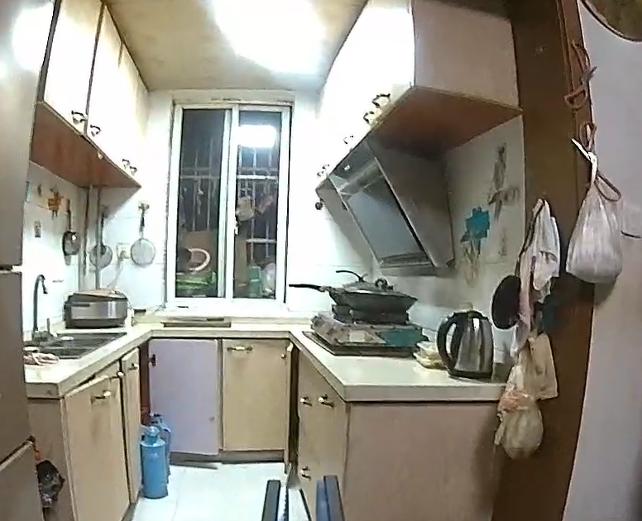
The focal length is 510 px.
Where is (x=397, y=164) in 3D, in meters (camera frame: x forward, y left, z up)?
(2.055, -0.310, 0.403)

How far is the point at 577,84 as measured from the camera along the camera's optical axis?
1.21 metres

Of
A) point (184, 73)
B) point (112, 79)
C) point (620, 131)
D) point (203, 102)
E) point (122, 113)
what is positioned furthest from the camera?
point (203, 102)

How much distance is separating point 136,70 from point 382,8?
5.248 ft

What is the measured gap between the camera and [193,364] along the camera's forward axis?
268.0 centimetres

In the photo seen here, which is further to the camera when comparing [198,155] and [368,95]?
[198,155]

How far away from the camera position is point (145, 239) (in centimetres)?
311.2

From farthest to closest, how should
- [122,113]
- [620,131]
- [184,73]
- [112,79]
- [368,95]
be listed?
[184,73], [122,113], [112,79], [368,95], [620,131]

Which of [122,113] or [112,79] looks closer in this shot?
[112,79]

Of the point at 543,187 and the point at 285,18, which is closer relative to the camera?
the point at 543,187

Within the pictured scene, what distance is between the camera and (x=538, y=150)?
1.39 m

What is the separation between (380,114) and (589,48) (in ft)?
2.53

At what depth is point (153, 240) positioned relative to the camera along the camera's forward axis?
3.14 metres

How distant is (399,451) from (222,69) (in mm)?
2464

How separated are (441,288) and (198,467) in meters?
1.69

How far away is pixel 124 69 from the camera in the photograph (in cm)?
243.3

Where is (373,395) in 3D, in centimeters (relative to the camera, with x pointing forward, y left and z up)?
(137.4, -14.8, -37.3)

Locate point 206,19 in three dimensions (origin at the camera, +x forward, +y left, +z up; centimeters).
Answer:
(226.8, 53.4, 121.6)

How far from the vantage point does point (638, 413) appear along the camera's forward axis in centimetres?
121.3

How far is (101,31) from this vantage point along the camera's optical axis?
194.1 cm

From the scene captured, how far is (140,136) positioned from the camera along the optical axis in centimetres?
296.6

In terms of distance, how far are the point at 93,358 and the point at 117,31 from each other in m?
1.65

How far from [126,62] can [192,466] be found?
228.1 centimetres
